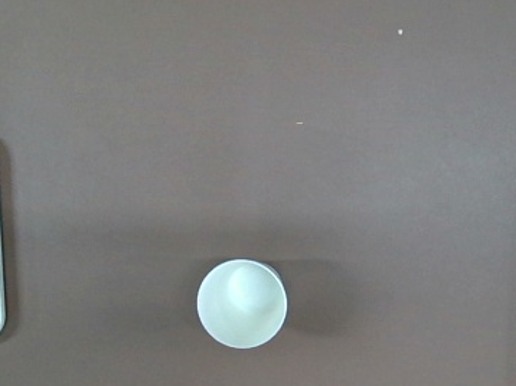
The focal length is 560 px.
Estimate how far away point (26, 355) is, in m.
0.573
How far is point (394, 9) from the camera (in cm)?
51.9
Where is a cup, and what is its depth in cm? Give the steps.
Position in the image: (241, 303)
Edges: (198, 303), (286, 303)
Apparent span = 286 - 198 = 88 px
True span ≈ 7.7 cm
Distance = focal length · true span / apparent span = 560 · 7.7 / 88 = 49.0 cm
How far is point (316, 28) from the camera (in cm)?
52.5
